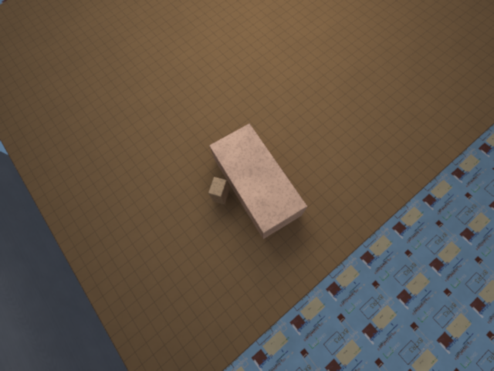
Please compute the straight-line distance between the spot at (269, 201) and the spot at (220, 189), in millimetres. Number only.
89
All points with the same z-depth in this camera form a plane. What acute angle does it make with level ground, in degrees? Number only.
19
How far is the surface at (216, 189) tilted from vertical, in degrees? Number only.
90
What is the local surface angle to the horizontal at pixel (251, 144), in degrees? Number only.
0
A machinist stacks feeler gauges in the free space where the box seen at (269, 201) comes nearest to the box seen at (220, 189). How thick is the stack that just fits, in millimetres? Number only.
5
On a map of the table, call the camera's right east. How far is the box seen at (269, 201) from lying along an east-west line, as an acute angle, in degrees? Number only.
59
